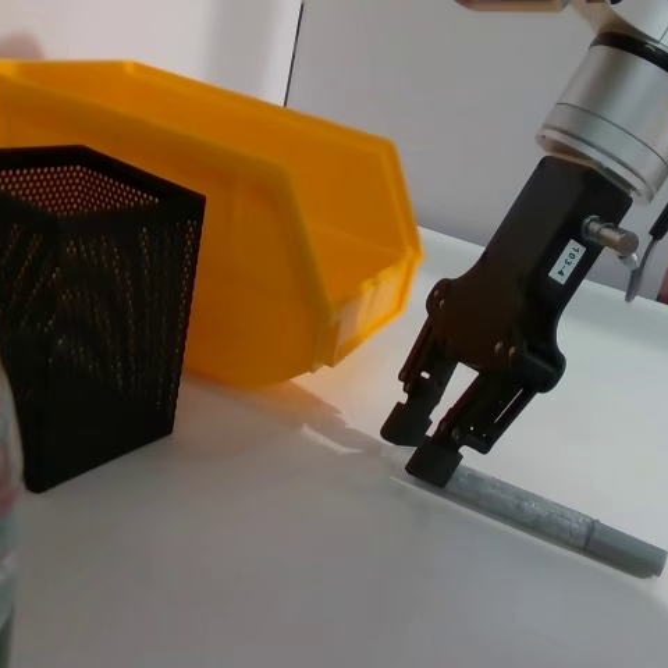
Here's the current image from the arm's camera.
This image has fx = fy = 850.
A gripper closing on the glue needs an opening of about 1.7 centimeters.
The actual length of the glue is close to 9.6 centimeters.
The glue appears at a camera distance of 37.0 centimeters.
